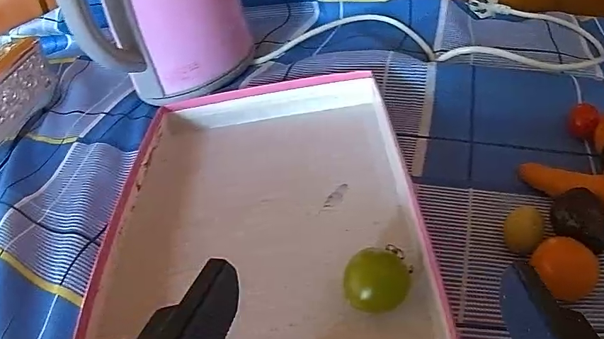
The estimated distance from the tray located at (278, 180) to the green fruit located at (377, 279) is 13 cm.
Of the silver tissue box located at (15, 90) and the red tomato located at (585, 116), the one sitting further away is the silver tissue box.
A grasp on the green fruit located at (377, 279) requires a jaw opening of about 3 cm.
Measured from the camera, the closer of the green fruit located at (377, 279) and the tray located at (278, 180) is the green fruit.
